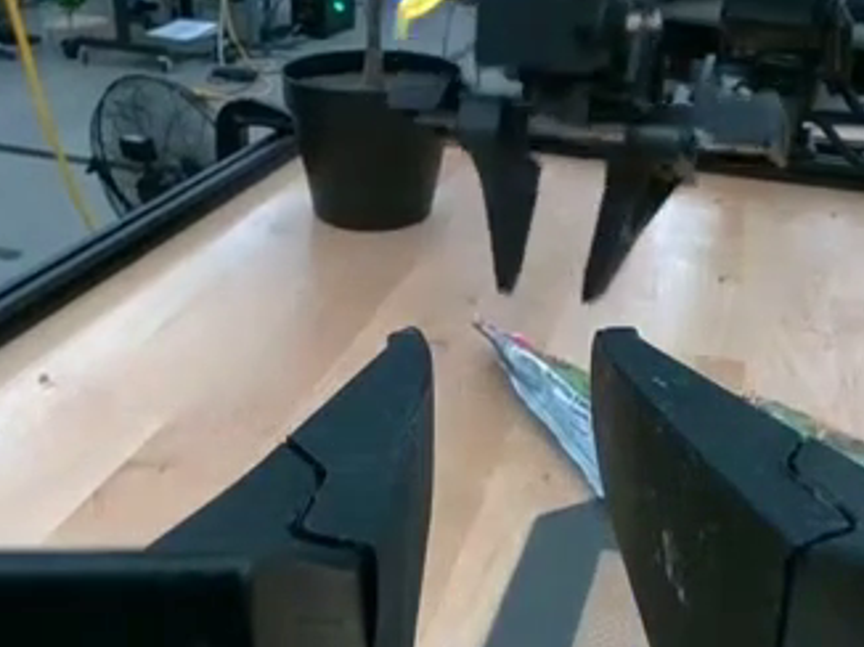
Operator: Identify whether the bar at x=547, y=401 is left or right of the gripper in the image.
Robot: Going by the photo, right.
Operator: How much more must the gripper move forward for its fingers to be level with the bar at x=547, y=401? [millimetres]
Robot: Still 217 mm.
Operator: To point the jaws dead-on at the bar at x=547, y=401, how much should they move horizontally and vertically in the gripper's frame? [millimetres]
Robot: Move 40 mm to the right and 146 mm down.
